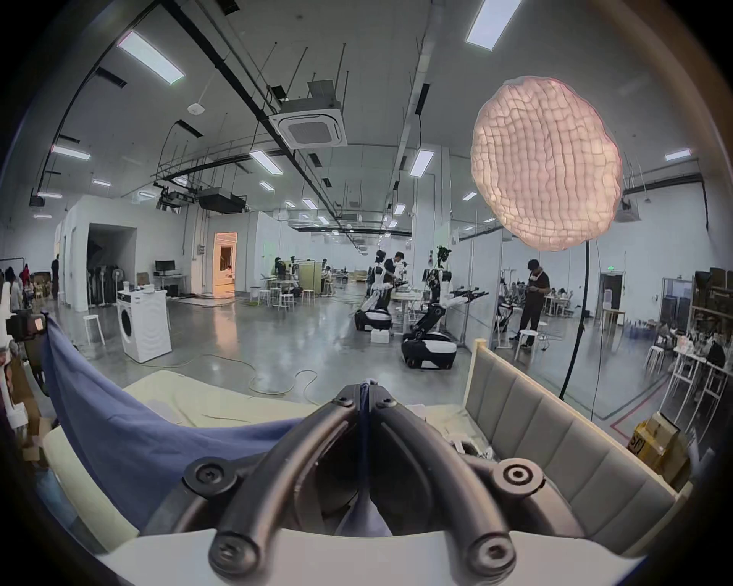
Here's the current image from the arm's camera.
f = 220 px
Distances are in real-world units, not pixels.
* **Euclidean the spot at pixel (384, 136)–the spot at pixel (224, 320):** 255.6 in
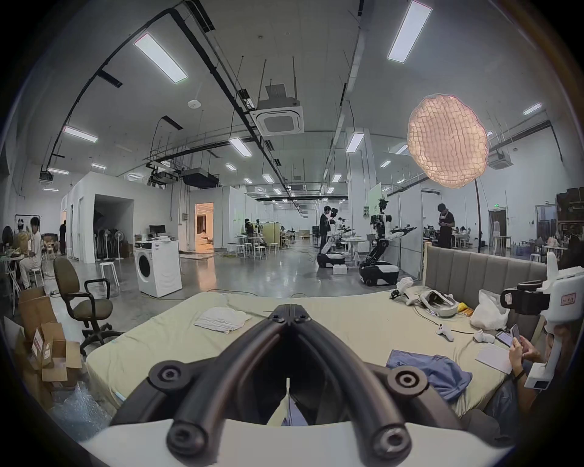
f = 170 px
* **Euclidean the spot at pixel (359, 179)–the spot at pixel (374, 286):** 192.7 in
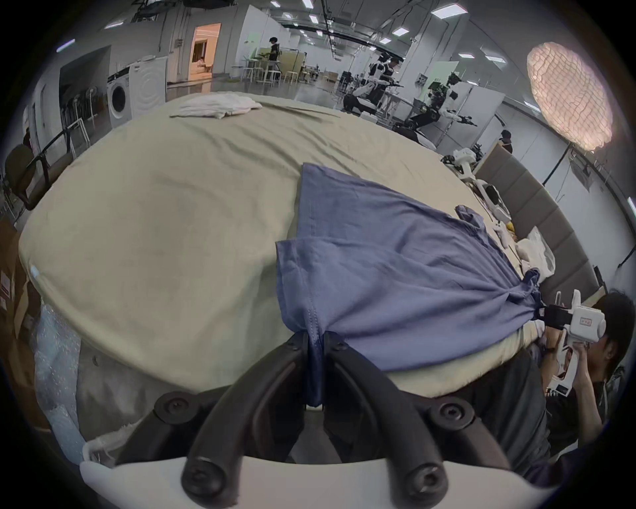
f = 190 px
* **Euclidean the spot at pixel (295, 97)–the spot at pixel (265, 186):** 167.3 in
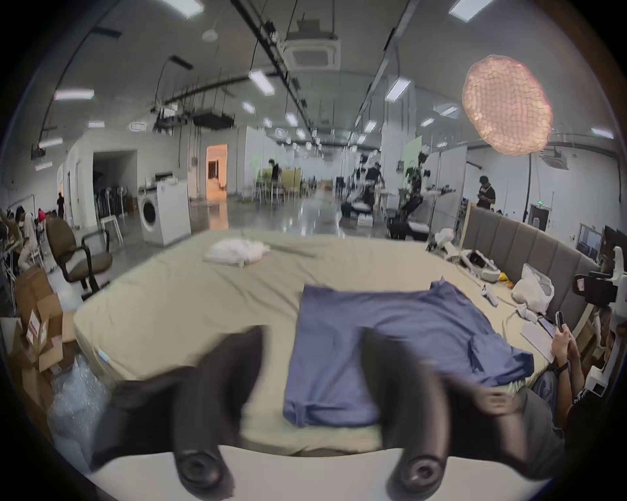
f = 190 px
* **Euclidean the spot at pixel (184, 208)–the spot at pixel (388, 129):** 254.6 in
